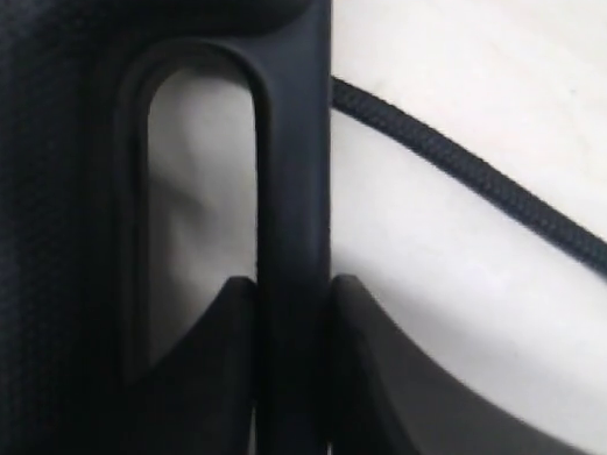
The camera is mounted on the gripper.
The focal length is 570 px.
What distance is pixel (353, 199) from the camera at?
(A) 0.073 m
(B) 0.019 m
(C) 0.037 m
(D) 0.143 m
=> D
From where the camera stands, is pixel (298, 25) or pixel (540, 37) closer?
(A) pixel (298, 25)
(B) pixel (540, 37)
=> A
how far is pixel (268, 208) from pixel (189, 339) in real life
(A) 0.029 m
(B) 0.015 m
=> A
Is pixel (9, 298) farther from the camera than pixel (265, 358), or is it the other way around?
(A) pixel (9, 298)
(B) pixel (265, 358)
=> B
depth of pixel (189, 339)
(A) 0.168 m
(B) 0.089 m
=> B
